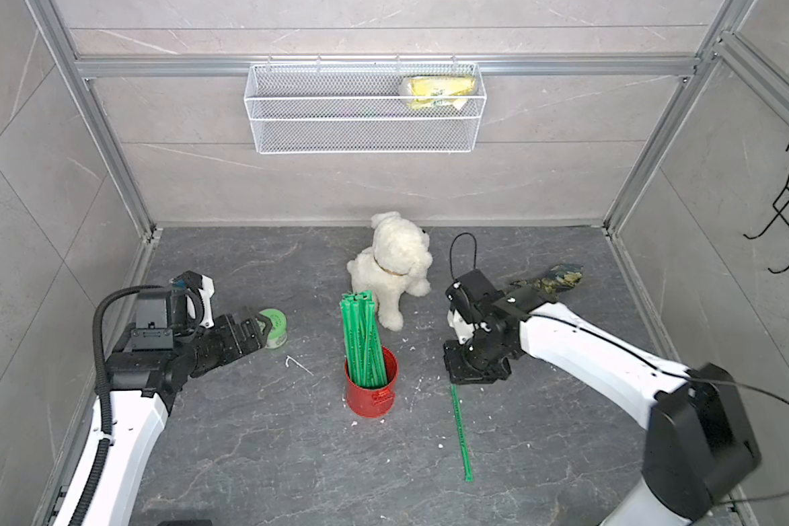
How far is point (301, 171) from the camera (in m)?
1.154
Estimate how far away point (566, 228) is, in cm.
123.6
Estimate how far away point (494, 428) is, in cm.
90.3
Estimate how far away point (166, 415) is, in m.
0.540
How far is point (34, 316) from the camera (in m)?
0.855
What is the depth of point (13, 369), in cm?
80.0
